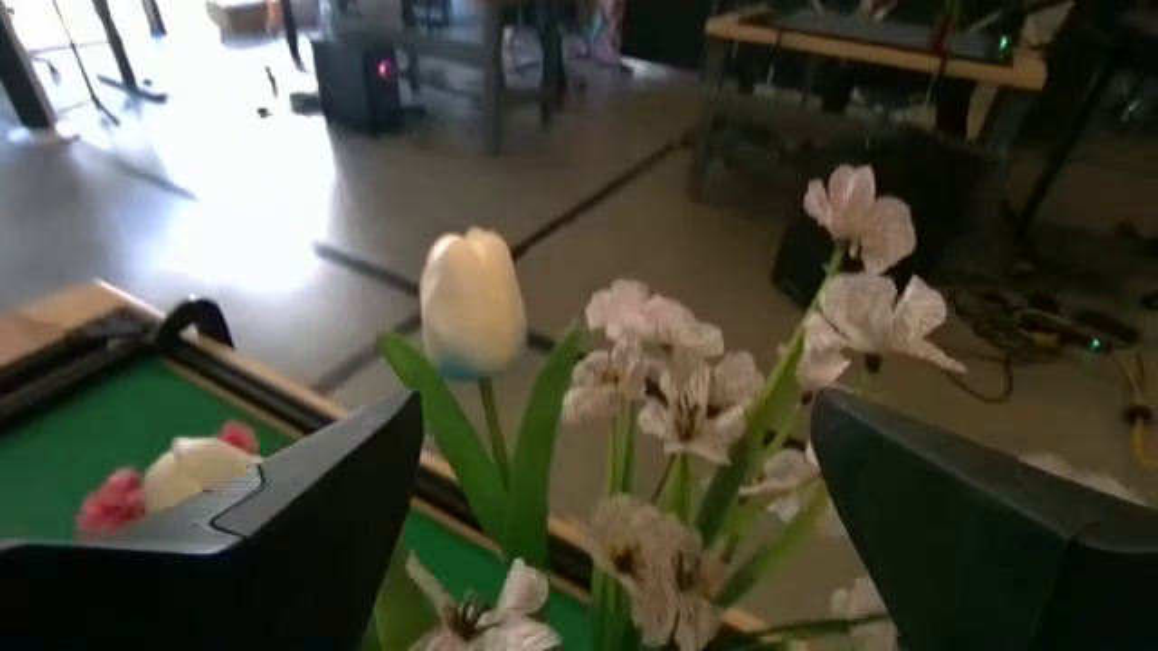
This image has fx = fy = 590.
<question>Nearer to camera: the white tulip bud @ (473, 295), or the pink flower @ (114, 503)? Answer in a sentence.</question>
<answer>Pretty sure it's the white tulip bud.</answer>
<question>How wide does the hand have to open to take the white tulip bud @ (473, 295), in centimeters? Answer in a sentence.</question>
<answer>That'd be about 3.0 centimeters.</answer>
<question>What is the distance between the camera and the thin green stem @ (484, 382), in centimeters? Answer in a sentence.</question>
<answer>The thin green stem @ (484, 382) sits about 18.2 centimeters away.</answer>
